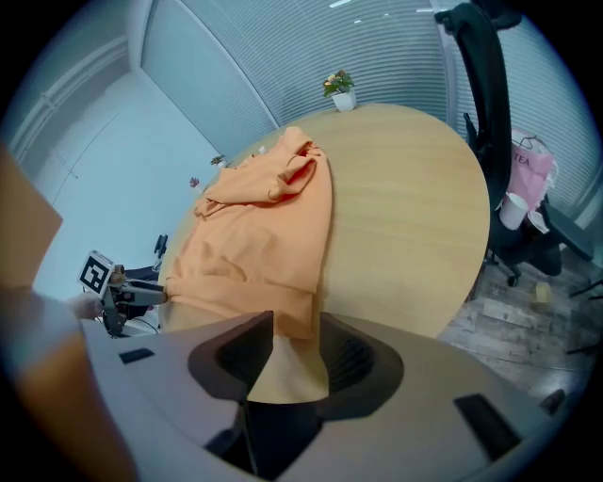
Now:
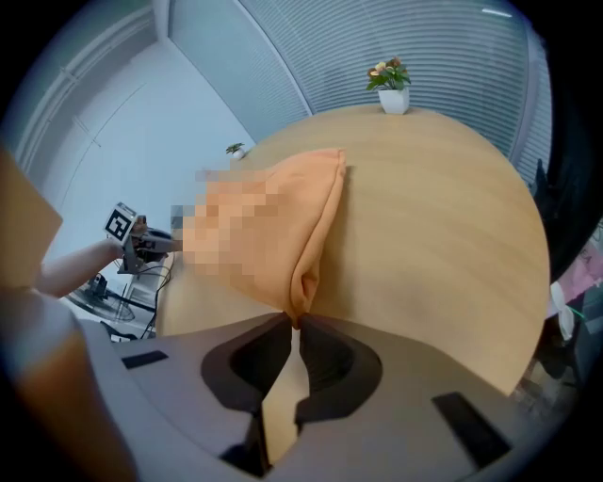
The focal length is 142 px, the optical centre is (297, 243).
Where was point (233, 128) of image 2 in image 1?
[207, 153]
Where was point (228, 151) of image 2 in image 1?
[212, 162]
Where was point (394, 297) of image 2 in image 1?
[370, 178]
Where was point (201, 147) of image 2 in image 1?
[176, 172]
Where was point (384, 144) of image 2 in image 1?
[342, 127]
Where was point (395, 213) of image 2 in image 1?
[356, 151]
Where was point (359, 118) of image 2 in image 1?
[320, 119]
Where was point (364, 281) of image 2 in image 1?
[349, 179]
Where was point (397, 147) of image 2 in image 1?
[350, 126]
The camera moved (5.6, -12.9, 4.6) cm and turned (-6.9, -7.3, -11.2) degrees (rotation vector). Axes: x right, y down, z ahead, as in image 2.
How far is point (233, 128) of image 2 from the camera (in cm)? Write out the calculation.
Match in image 1: (207, 153)
Lens distortion: too large to triangulate
Estimated depth ≈ 134.1 cm
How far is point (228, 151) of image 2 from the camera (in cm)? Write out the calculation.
Match in image 1: (212, 162)
Lens distortion: too large to triangulate
Estimated depth ≈ 55.2 cm
